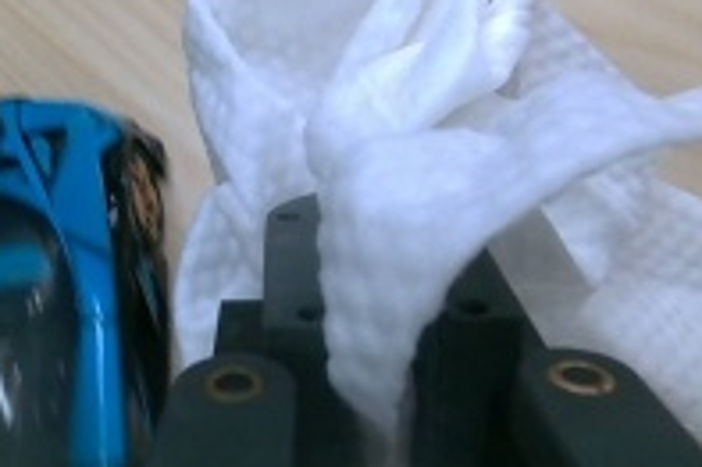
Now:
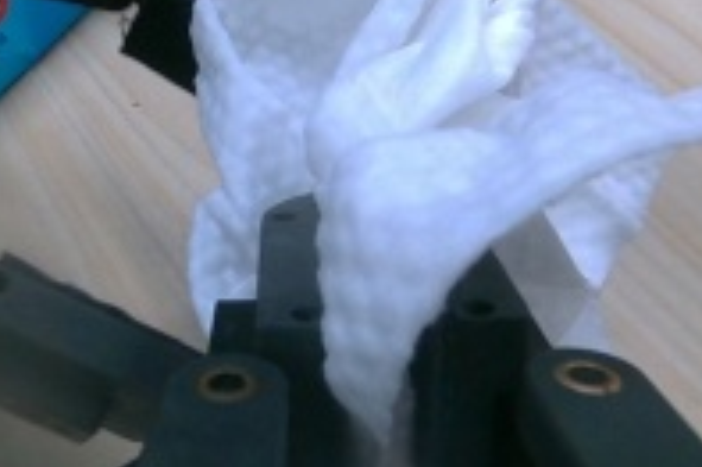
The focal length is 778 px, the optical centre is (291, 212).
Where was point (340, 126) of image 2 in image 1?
moved
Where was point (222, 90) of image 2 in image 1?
moved
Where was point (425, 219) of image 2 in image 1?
moved
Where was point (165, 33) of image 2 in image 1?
moved
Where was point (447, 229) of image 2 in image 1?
moved
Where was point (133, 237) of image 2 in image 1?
out of view
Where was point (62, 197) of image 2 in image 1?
out of view
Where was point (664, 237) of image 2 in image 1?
hidden
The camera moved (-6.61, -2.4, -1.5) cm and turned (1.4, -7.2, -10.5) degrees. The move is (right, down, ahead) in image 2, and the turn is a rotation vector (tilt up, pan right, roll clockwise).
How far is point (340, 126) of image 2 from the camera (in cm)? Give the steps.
Match in image 1: it moved, so can't triangulate
Estimated depth ≈ 8.2 cm
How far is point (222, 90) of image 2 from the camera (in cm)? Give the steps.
Match in image 1: it moved, so can't triangulate
Estimated depth ≈ 10.1 cm
